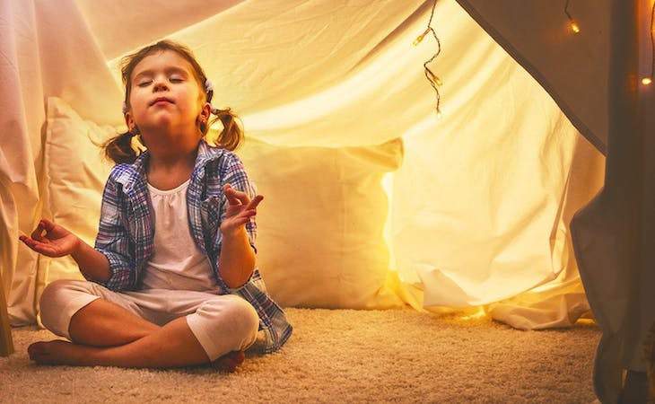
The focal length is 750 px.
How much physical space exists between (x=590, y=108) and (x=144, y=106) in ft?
2.84

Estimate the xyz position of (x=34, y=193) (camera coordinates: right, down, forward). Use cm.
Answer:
(-63, -2, 161)

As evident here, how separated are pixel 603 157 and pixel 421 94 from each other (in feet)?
1.60

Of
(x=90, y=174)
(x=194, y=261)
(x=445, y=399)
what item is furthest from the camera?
(x=90, y=174)

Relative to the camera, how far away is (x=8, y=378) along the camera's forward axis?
125 centimetres

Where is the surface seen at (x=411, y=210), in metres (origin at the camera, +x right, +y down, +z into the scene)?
(0.22, 0.02, 1.99)

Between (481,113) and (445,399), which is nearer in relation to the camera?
(445,399)

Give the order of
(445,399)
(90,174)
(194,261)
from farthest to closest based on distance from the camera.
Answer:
(90,174), (194,261), (445,399)

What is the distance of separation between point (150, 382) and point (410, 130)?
3.58ft

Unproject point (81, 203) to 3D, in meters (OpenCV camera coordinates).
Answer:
(-0.58, 0.00, 1.77)

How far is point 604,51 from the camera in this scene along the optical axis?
116 centimetres

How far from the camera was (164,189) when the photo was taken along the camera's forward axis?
1.57 metres

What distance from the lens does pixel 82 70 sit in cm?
177

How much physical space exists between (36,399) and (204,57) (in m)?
0.96

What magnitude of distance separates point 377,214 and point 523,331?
1.64 ft

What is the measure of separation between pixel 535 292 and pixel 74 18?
126cm

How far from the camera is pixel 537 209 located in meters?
1.79

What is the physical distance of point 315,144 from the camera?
6.78ft

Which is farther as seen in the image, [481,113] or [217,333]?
[481,113]

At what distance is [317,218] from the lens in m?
1.92

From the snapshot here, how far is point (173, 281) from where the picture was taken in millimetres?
1526

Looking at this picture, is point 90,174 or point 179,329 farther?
point 90,174

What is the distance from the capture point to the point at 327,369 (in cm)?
133
